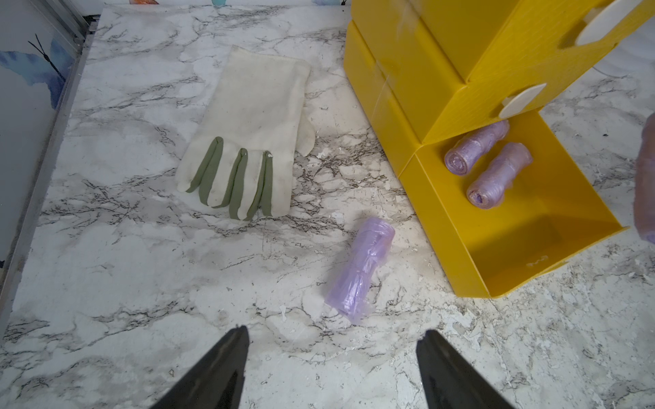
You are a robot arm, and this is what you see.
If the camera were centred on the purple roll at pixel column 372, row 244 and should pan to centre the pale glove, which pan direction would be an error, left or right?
Right
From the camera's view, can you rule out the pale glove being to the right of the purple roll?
Yes
